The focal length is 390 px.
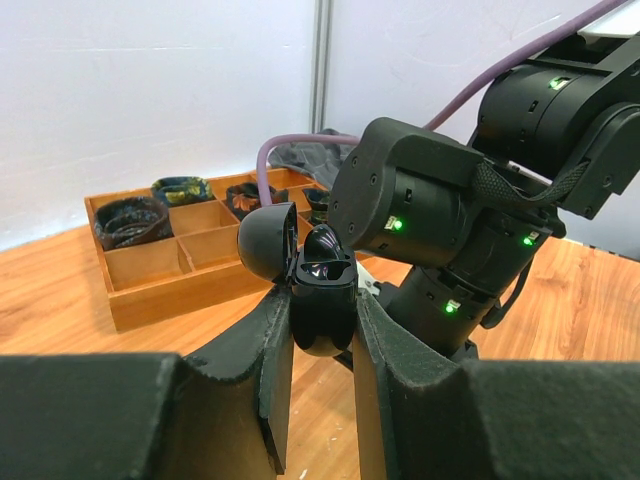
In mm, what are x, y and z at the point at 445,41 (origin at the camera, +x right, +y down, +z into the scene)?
(228, -386, 740)

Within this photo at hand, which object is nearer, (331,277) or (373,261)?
(331,277)

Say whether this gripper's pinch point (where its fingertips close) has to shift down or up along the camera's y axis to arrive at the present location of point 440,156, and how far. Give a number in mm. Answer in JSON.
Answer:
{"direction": "up", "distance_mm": 60}

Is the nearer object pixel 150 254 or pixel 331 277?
pixel 331 277

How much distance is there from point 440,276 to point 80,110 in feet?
1.88

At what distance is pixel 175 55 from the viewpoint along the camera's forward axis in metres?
0.64

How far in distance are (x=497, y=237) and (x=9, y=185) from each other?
60.8 centimetres

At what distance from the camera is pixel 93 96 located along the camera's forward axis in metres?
0.56

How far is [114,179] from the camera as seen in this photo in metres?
0.63

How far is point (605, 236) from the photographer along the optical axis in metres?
0.70

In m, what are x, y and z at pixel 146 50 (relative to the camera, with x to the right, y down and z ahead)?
(-0.279, -0.300, 0.600)

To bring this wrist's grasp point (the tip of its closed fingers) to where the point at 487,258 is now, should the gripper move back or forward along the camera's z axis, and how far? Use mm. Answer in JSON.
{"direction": "forward", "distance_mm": 68}

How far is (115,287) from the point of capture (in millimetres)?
452

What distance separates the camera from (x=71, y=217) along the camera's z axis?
1.957 ft

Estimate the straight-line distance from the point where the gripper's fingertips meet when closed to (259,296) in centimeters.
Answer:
33.5

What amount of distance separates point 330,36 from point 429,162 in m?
0.82

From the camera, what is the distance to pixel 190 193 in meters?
0.57

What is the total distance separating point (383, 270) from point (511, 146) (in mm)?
340

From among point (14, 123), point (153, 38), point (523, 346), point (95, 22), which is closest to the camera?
point (523, 346)

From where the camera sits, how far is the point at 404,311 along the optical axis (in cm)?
25.5

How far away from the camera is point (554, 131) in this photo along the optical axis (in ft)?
0.60

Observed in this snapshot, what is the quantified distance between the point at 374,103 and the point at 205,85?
1.209ft

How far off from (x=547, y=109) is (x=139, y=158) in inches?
24.91

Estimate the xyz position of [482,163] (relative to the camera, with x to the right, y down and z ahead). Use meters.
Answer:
(0.078, -0.040, 0.195)

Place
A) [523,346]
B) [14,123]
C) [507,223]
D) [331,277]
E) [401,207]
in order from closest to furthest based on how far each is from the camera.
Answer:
[331,277] → [401,207] → [507,223] → [523,346] → [14,123]

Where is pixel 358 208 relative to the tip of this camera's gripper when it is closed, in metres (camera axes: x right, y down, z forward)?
(0.017, -0.036, 0.046)

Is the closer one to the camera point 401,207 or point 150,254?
point 401,207
